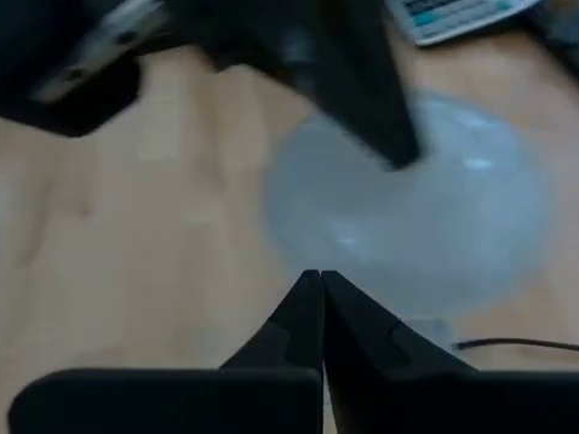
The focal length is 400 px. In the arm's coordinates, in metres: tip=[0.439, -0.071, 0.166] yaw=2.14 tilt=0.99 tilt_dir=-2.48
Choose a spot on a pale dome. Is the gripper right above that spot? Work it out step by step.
Pale dome: at (422, 216)
Going straight down, the gripper lands at: (340, 404)
Error right in the image ~ 0.076 m
Error up in the image ~ 0.133 m
Image right, in the arm's axes = (cos(yaw), sin(yaw)) = (cos(2.14), sin(2.14)) = (-0.539, 0.842)
Image up, in the arm's axes = (-sin(yaw), cos(yaw)) = (-0.842, -0.539)
Move = error right * image right + error up * image up = 0.076 * (-0.539, 0.842) + 0.133 * (-0.842, -0.539) = (-0.153, -0.008) m
New position = tip + move = (0.439, -0.071) + (-0.153, -0.008) = (0.286, -0.079) m
Distance to move = sqrt((-0.153)**2 + (-0.008)**2) = 0.153 m
Lined up (within 0.02 m)? 0.153 >= 0.02, so no
